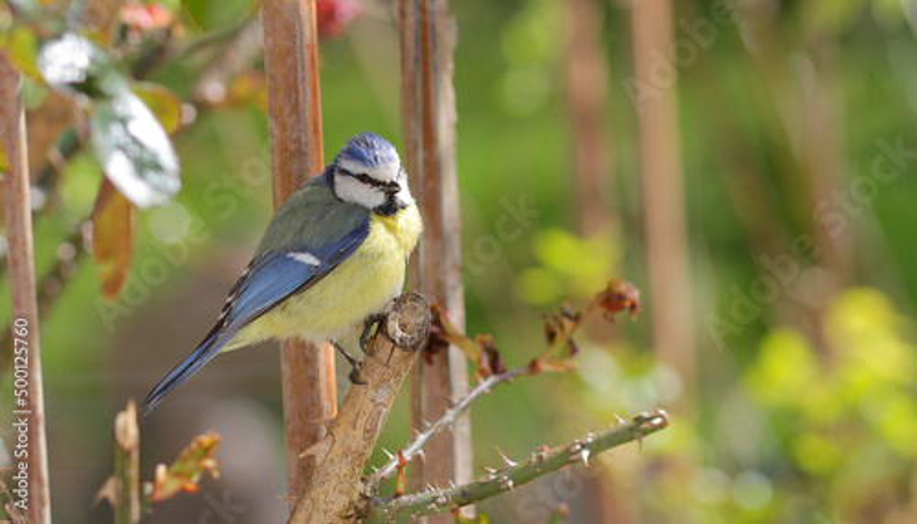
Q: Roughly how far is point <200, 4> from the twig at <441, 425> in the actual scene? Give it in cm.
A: 14.3cm
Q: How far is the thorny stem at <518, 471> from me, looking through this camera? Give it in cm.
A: 44.8cm
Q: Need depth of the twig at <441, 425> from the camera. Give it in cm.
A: 47.3cm
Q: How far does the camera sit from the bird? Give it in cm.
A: 59.6cm
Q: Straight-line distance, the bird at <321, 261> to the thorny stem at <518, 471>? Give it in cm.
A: 17.2cm
